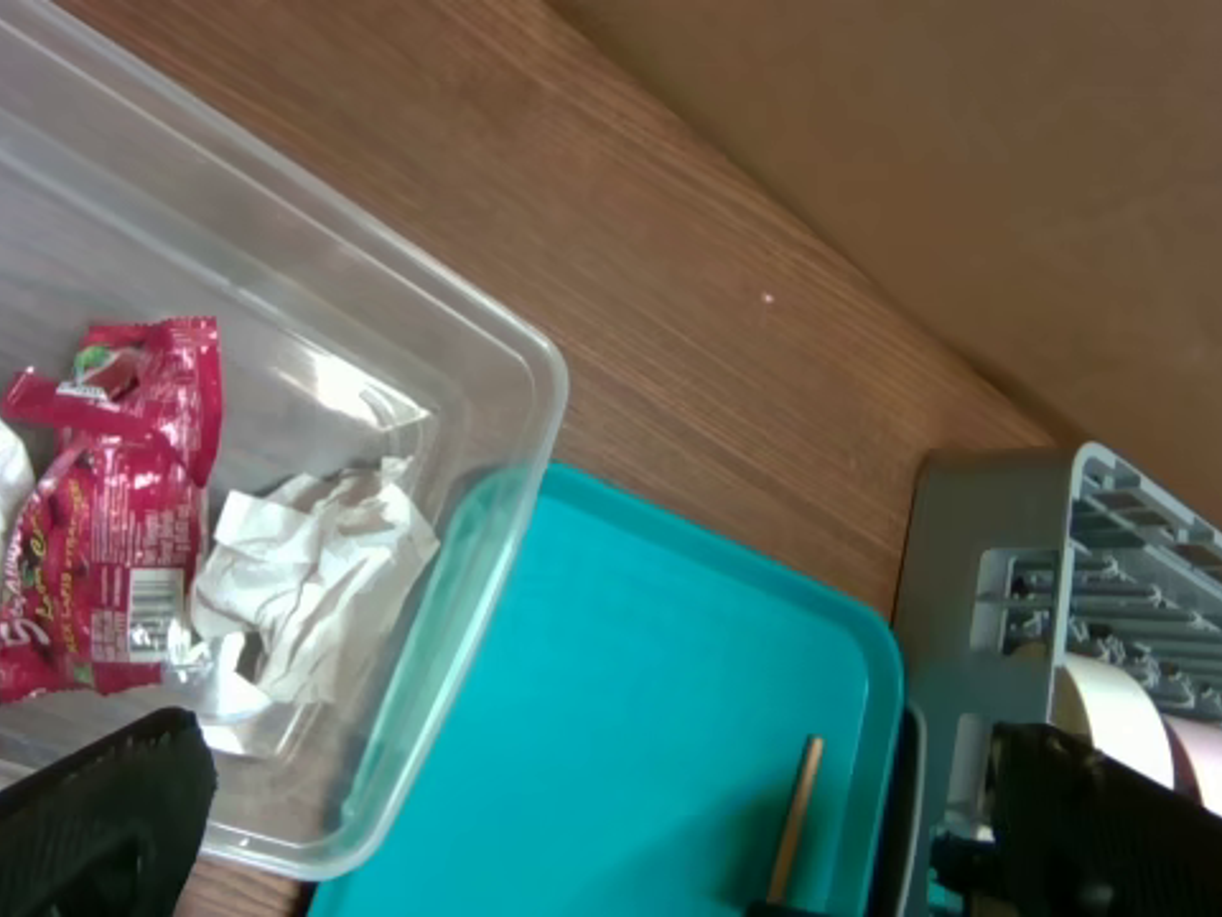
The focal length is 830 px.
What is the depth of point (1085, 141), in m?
0.393
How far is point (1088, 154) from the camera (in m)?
0.400
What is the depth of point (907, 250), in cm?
50.8
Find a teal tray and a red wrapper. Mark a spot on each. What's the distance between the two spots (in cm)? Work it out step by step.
Teal tray: pixel (673, 658), depth ≈ 42.7 cm
Red wrapper: pixel (108, 543), depth ≈ 28.6 cm
Gap in the image plane ≈ 22.0 cm
Depth gap = 42.7 - 28.6 = 14.1 cm
Distance = √(gap in the image plane² + depth gap²) = √(22.0² + 14.1²) = 26.1 cm
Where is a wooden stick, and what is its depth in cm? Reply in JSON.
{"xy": [815, 742], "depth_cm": 46.7}
